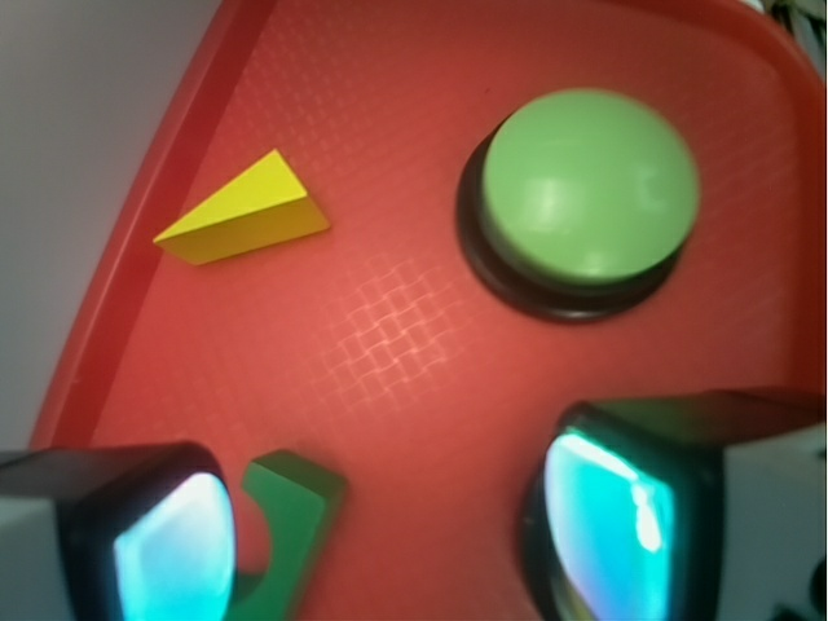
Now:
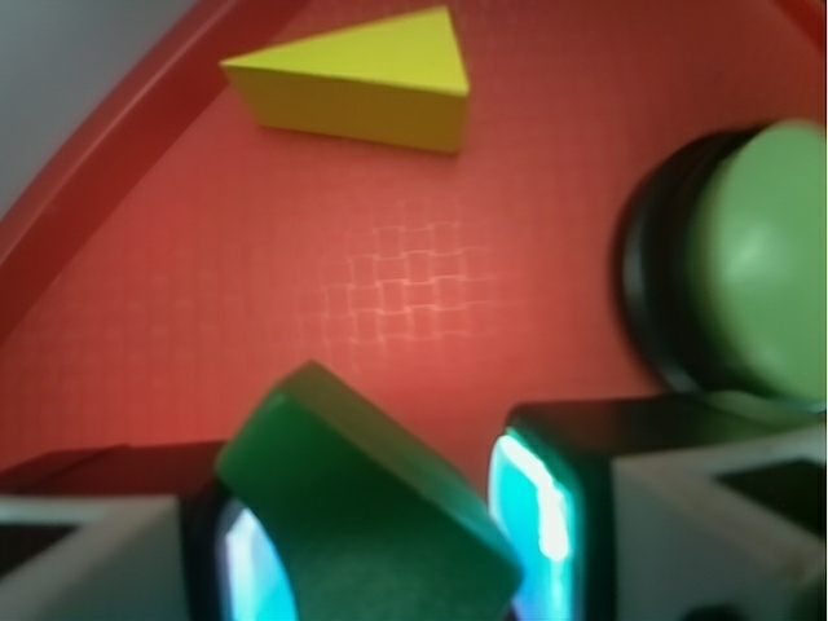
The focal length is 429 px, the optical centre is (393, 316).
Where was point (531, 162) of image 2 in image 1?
[381, 210]
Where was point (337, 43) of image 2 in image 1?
[217, 199]
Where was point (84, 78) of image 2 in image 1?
[66, 285]
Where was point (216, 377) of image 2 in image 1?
[231, 448]
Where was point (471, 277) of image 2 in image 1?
[374, 303]
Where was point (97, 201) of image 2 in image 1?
[106, 363]
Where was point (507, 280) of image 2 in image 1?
[398, 293]
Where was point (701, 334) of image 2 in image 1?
[522, 270]
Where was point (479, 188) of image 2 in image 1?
[354, 242]
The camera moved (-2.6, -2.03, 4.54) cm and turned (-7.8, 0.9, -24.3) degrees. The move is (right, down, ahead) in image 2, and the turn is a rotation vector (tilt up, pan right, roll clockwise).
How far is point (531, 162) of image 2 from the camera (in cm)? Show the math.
In image 1: (381, 210)
Lens distortion: small
Corrected for the turn = (381, 210) rotated by (7.8, -0.9, 24.3) degrees = (433, 151)
Shift in x = 433 - 531 = -98 px
Pixels from centre = 433 - 393 = 40 px
Depth = (focal length * move right - pixels from centre * move ahead) / shift = (429 * (-2.6) - 40 * 4.54) / (-98) = (-1115.4 - 181.6) / (-98) = -1297 / (-98) = 13.2 cm
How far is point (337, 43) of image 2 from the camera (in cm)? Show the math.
In image 1: (217, 199)
Lens distortion: too large to triangulate
Depth ~ 10.4 cm
